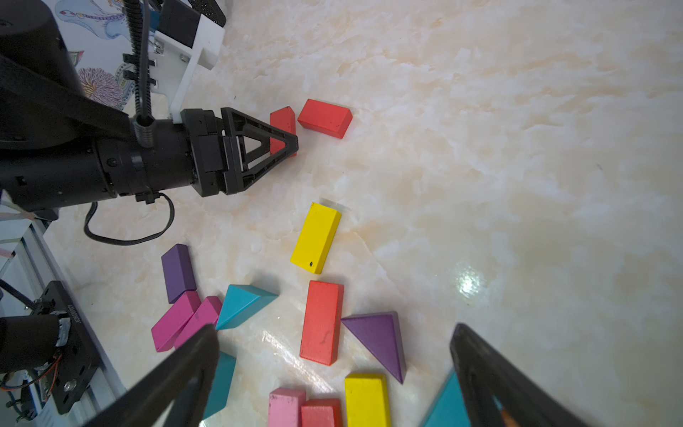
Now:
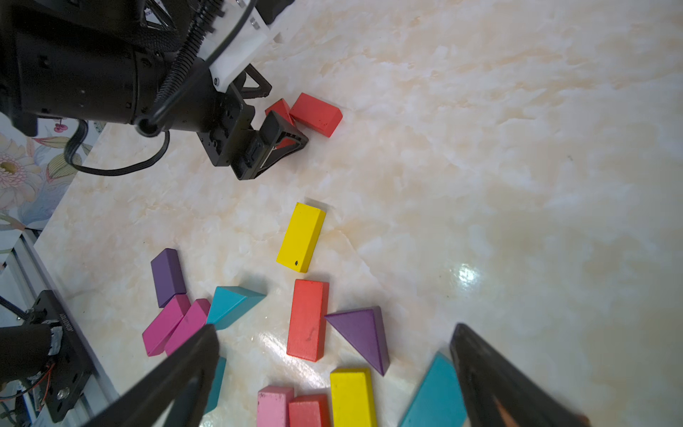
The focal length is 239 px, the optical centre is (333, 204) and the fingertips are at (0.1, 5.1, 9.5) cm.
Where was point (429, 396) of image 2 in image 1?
[448, 406]
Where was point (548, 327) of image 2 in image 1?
[574, 341]
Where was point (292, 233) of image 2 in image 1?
[307, 233]
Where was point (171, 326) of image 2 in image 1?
[181, 322]
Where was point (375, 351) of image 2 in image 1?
[394, 357]
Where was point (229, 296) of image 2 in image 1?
[242, 295]
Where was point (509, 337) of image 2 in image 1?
[532, 350]
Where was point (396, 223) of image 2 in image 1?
[414, 228]
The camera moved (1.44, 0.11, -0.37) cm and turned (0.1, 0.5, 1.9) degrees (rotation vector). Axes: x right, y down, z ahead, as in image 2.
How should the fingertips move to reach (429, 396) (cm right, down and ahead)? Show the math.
Same point in image 1: (448, 406)
Lens distortion: small
Without the rotation = (448, 406) rotated by (-0.1, -0.5, -1.9) degrees = (452, 402)
Parallax in x = 452 − 429 = 23 px
Pixels from centre = 452 − 333 = 119 px
Depth = (focal length × move right − pixels from centre × move ahead) / parallax = (239 × 1.44 − 119 × (-0.37)) / 23 = (344.16 − (-44.03)) / 23 = 388.19 / 23 = 16.9 cm
Right of the camera ≈ 6.8 cm
Down from the camera ≈ 12.6 cm
From the fingertips = (right, down, depth) − fingertips = (6.8, 12.6, 16.9) − (0.1, 5.1, 9.5) = (6.7, 7.5, 7.4) cm
Is that point where the fingertips would close? no
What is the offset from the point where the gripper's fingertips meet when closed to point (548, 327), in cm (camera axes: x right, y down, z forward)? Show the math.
Same point in image 1: (574, 341)
Lens distortion: small
Without the rotation = (574, 341) rotated by (-0.1, -0.5, -1.9) degrees = (574, 332)
Parallax in x = 574 − 548 = 26 px
Pixels from centre = 574 − 333 = 241 px
Depth = (focal length × move right − pixels from centre × move ahead) / parallax = (239 × 1.44 − 241 × (-0.37)) / 26 = (344.16 − (-89.17)) / 26 = 433.33 / 26 = 16.7 cm
Right of the camera ≈ 15.1 cm
Down from the camera ≈ 8.0 cm
From the fingertips = (right, down, depth) − fingertips = (15.1, 8.0, 16.7) − (0.1, 5.1, 9.5) = (15.0, 2.9, 7.2) cm
Is that point where the fingertips would close? no
